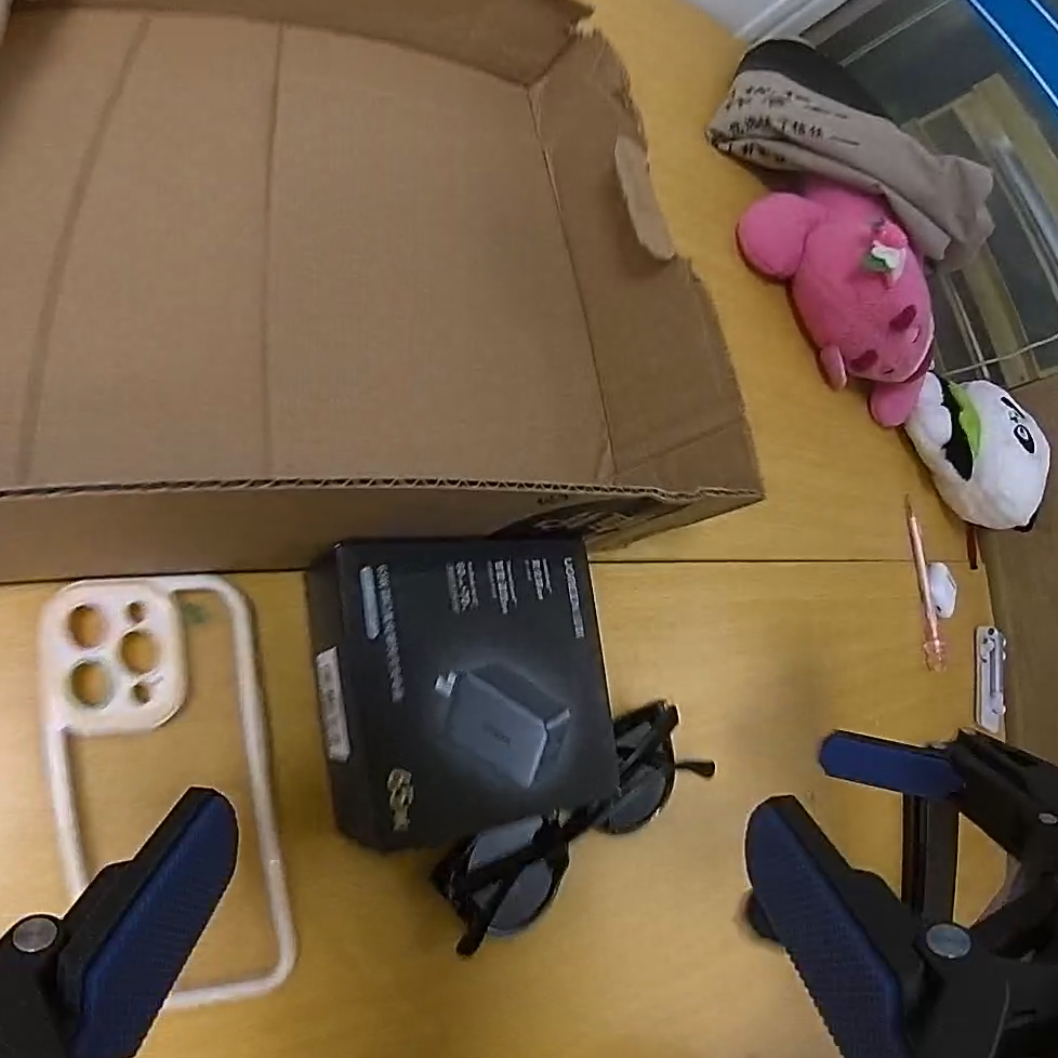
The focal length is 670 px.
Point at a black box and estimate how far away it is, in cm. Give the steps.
Location: (463, 698)
Edge pixels: (443, 540), (480, 830)
Apparent size = √((480 − 443)² + (830 − 540)²) = 292 px
Actual size ≈ 9.8 cm
Depth = focal length × actual size ÷ apparent size = 670 × 9.8 ÷ 292 = 22.5 cm
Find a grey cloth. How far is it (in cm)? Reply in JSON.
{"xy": [769, 122], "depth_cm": 43.3}
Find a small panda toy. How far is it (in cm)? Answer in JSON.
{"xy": [980, 444], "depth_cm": 48.5}
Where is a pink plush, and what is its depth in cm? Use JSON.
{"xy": [830, 239], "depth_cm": 41.4}
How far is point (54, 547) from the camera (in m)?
0.161
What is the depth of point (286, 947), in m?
0.208
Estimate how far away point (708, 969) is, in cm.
30.8
